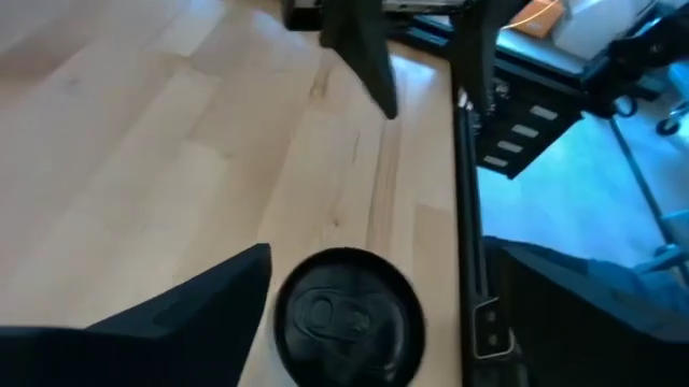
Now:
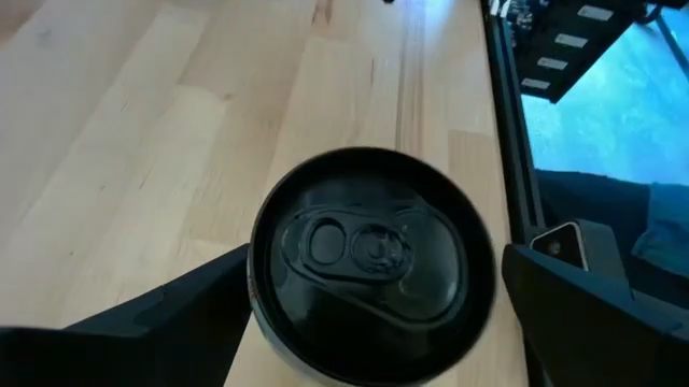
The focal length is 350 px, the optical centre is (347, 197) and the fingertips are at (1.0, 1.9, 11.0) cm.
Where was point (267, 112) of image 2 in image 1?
[262, 173]
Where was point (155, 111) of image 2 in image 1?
[163, 163]
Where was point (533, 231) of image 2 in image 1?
[477, 298]
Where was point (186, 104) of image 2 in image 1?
[191, 159]
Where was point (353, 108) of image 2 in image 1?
[337, 176]
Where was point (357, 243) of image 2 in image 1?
[339, 314]
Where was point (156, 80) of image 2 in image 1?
[167, 134]
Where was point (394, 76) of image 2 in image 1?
[374, 150]
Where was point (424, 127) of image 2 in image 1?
[395, 198]
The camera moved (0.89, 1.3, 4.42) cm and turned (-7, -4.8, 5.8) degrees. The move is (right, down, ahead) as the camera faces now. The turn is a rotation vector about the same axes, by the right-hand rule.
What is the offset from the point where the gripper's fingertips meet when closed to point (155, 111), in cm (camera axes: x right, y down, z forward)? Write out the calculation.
In image 1: (163, 163)
Lens distortion: small
With the camera's turn undone = (163, 163) rotated by (7, 4.8, -5.8) degrees = (192, 138)
Disparity in x = 192 − 155 = 37 px
Pixels from centre = 192 − 347 = -155 px
Depth = (focal length × move right − pixels from centre × move ahead) ÷ disparity = (350 × 0.89 − (-155) × 4.42) ÷ 37 = (311.5 − (-685.1)) ÷ 37 = 996.6 ÷ 37 = 26.9 cm
Right of the camera ≈ -14.9 cm
Down from the camera ≈ -6.7 cm
From the fingertips = (right, down, depth) − fingertips = (-14.9, -6.7, 26.9) − (1.0, 1.9, 11.0) = (-15.9, -8.6, 15.9) cm
Would the fingertips close on that exact spot? no
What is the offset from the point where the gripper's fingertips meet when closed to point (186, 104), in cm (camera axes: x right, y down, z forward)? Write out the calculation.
In image 1: (191, 159)
Lens distortion: small
With the camera's turn undone = (191, 159) rotated by (7, 4.8, -5.8) degrees = (217, 131)
Disparity in x = 217 − 186 = 31 px
Pixels from centre = 217 − 347 = -130 px
Depth = (focal length × move right − pixels from centre × move ahead) ÷ disparity = (350 × 0.89 − (-130) × 4.42) ÷ 31 = (311.5 − (-574.6)) ÷ 31 = 886.1 ÷ 31 = 28.6 cm
Right of the camera = (x − centre x) × depth ÷ focal length = (186 − 347) × 28.6 ÷ 350 = -13.2 cm
Down from the camera = (y − centre y) × depth ÷ focal length = (104 − 197) × 28.6 ÷ 350 = -7.6 cm
From the fingertips = (right, down, depth) − fingertips = (-13.2, -7.6, 28.6) − (1.0, 1.9, 11.0) = (-14.2, -9.5, 17.6) cm
Would the fingertips close on that exact spot? no
